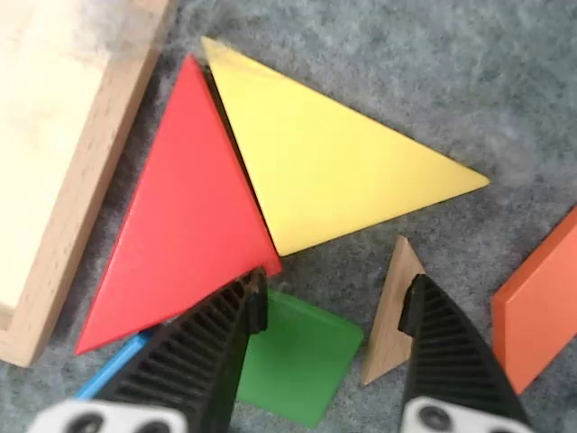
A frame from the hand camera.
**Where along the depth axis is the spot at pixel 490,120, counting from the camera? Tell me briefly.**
118 mm or so.

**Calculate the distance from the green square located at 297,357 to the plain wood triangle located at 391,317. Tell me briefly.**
They're about 32 mm apart.

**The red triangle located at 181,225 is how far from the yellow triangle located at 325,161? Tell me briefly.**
Around 47 mm, point to point.

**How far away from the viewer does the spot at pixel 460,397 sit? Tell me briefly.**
80 mm or so.

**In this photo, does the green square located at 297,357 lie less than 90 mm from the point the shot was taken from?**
no

